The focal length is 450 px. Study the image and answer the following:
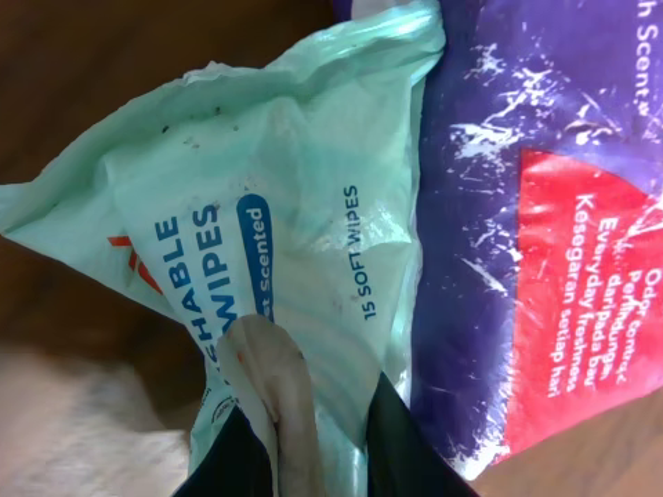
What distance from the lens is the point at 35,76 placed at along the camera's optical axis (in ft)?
0.28

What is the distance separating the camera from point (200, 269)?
0.07 meters

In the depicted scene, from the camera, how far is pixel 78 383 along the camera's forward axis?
10.0 cm

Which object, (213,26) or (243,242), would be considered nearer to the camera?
(243,242)

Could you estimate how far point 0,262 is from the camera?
0.09m

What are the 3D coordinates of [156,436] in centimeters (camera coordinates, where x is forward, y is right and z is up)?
(11.1, -4.4, -4.8)

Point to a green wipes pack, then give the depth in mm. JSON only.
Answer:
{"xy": [227, 207], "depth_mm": 77}

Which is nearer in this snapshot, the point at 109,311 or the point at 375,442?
the point at 375,442

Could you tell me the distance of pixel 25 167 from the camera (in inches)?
3.42

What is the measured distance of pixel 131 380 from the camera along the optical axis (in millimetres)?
105

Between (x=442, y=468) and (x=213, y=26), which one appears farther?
(x=213, y=26)

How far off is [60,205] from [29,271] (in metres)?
0.02

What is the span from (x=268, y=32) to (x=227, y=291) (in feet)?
0.21

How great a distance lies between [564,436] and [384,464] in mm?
158

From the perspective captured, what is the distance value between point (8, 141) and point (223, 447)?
73mm

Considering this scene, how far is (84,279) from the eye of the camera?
96 millimetres

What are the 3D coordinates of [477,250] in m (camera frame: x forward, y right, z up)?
(0.096, 0.031, 0.000)

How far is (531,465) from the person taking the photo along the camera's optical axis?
18.3cm
